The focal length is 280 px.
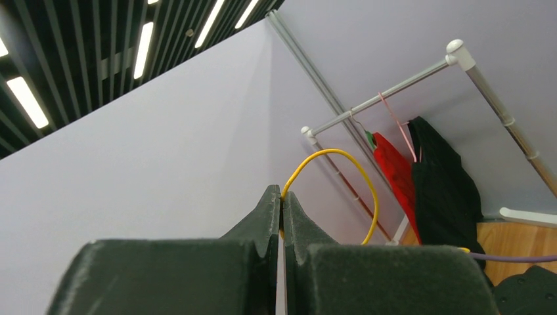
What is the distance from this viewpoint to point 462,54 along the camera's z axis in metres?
0.547

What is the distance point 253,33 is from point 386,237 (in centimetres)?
83.9

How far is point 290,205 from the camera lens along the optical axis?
0.387ft

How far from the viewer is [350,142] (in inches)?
41.82

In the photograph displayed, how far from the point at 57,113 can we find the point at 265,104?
272.5cm

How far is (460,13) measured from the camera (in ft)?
2.151

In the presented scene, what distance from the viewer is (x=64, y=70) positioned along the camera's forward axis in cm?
250.4

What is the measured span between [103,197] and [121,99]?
236 mm

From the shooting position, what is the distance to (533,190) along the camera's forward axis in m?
0.799

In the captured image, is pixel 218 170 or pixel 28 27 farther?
pixel 28 27

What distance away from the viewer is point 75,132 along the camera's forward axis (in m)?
0.613

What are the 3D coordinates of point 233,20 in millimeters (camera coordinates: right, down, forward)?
(-589, -1648, 3323)

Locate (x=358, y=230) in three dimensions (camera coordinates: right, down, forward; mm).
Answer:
(269, 250, 1008)

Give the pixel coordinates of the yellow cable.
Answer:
[376,204]

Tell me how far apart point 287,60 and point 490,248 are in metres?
0.843

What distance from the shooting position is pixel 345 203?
1.003 m

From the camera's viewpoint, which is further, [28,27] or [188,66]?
[28,27]

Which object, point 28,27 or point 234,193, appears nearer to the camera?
point 234,193
